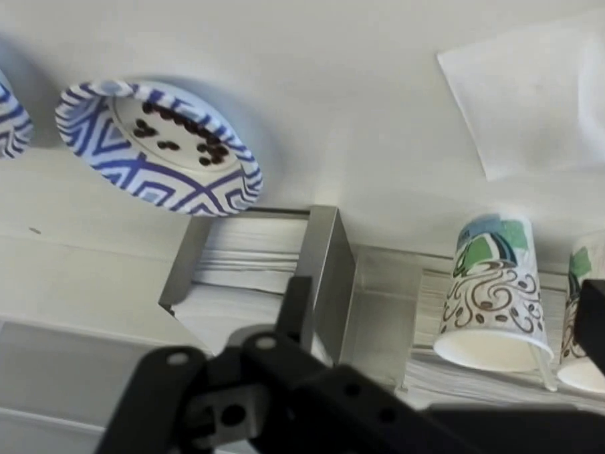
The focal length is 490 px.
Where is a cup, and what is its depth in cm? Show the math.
Position in the image: (491, 339)
Opposite edges: (494, 370), (528, 220)
Span in the image = √((528 − 494)² + (370 − 220)²) = 154 px
True span ≈ 12.7 cm
Depth = focal length × true span ÷ span in the image = 490 × 12.7 ÷ 154 = 40.4 cm
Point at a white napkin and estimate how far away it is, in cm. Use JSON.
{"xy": [568, 87], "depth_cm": 28.5}
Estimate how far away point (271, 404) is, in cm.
11.5
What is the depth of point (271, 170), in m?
0.410
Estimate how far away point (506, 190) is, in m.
0.380
